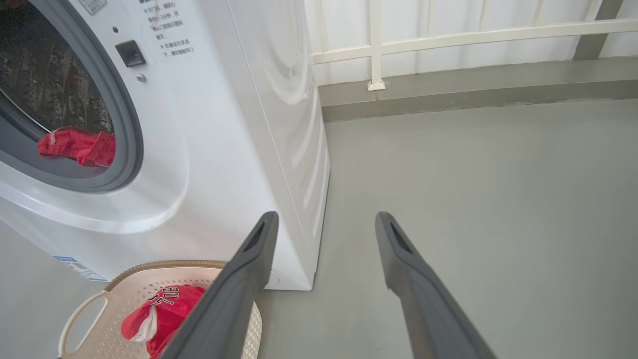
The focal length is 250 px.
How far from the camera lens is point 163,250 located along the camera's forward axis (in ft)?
1.439

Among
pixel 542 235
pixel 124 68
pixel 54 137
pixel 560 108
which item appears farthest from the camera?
pixel 560 108

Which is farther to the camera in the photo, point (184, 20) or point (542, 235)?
point (542, 235)

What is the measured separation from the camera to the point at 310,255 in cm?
47.5

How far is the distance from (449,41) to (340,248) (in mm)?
915

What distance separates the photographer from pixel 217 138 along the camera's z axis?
0.859 ft

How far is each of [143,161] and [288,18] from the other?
309mm

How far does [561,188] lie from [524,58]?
2.518 feet

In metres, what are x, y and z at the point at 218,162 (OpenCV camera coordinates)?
(-0.117, -0.020, 0.284)

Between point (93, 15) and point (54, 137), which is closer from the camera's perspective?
point (93, 15)

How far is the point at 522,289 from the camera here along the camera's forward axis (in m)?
0.428

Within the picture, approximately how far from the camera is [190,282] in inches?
18.29

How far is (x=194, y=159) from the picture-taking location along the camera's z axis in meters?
0.285

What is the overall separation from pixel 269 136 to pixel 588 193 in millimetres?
741

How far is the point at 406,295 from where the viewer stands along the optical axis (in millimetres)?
71

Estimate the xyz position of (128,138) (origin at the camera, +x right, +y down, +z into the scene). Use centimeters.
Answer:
(-23.5, -5.2, 29.7)

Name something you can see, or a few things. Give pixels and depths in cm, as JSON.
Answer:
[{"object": "raised grey kerb", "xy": [473, 94], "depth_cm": 88.7}, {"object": "white railing", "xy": [375, 45], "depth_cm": 94.9}]

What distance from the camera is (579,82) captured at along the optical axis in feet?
2.653
